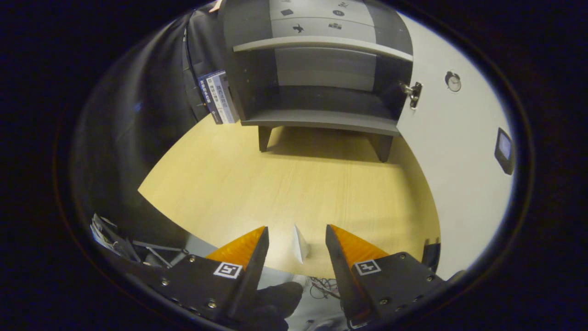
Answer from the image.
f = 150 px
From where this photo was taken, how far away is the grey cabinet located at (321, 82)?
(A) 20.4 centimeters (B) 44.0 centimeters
B
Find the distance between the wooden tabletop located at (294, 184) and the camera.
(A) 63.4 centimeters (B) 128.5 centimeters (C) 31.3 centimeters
C
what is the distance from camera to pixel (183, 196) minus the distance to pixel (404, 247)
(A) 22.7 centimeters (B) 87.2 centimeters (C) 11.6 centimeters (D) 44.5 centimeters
C
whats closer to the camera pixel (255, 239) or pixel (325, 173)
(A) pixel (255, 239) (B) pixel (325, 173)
A
